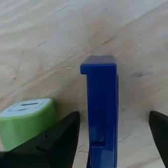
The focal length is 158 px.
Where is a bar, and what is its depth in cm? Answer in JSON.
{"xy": [101, 112], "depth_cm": 8.0}
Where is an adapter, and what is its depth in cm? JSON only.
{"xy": [26, 121], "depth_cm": 8.1}
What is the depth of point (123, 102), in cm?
11.7
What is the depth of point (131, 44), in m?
0.104
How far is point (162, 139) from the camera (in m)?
0.088
